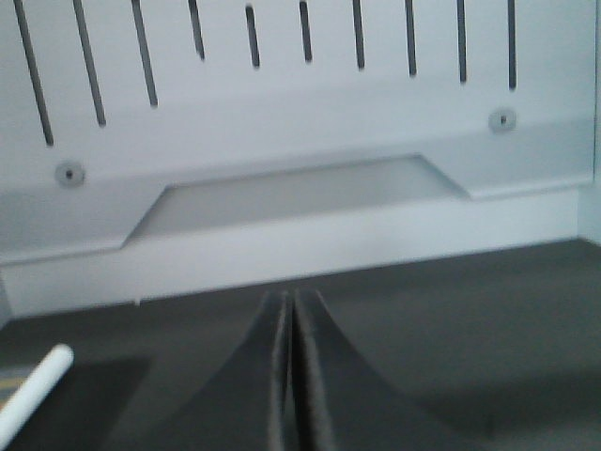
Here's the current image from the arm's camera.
The camera is separated from the white rod @ (33, 396) by 0.63 m.
The range from the camera to the spot at (209, 241) is 0.96 m.
Between the spot at (69, 397) and the white rod @ (33, 396), the distance is 0.05 m.
Along the camera's viewing axis, the spot at (349, 424) is 0.06 m out.
From the viewpoint of this photo, the spot at (236, 41) is 0.84 m away.
Measured from the camera, the spot at (590, 351) is 0.61 m away.
The distance between the lens and the spot at (69, 397) is 0.66 m.
The camera sees the spot at (40, 197) at a depth of 0.89 m.
